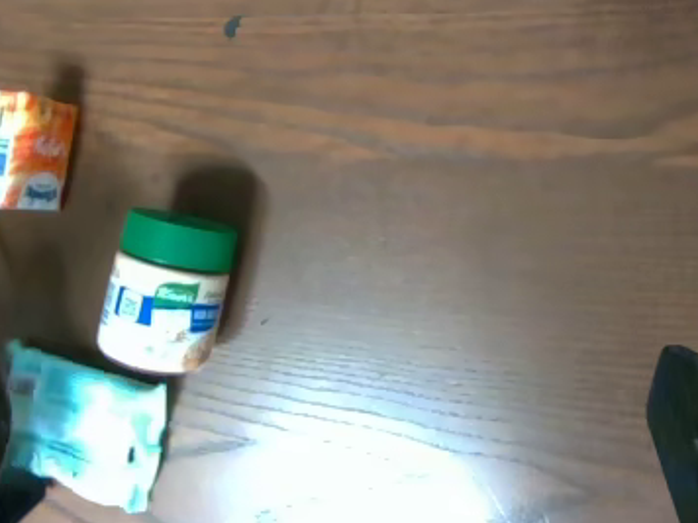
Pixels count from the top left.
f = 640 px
**How much length does the green-lidded jar at [177, 247] have? Reply in plain English.**
The actual length of the green-lidded jar at [177, 247] is close to 3.5 inches.

**I need the width of the green-lidded jar at [177, 247]. Reply in plain English.**
A gripper closing on the green-lidded jar at [177, 247] needs an opening of about 2.5 inches.

**Could you tell me how far apart the packet at [30, 138] and the green-lidded jar at [177, 247] really are? Reply in plain English.**
The distance from the packet at [30, 138] to the green-lidded jar at [177, 247] is 5.3 inches.

**Which has more distance from the camera: the green-lidded jar at [177, 247] or the packet at [30, 138]? Reply in plain English.**
Ranking the packet at [30, 138] and the green-lidded jar at [177, 247] by depth, the farther comes out as the packet.

